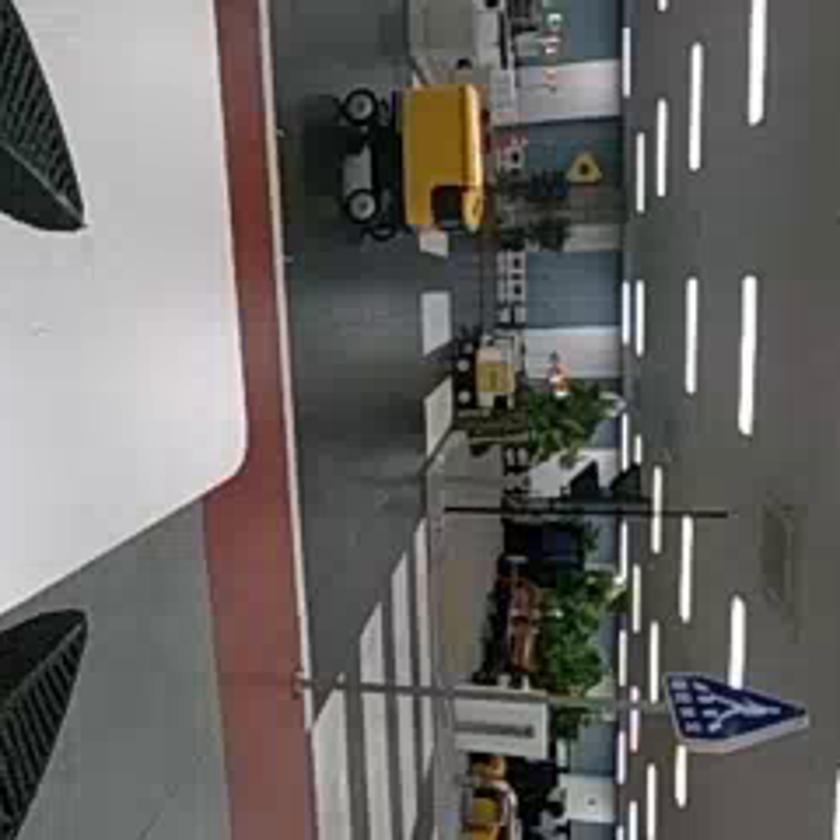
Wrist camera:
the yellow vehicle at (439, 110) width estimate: 0.41 m
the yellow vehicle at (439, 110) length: 0.75 m
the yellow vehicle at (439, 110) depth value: 4.02 m
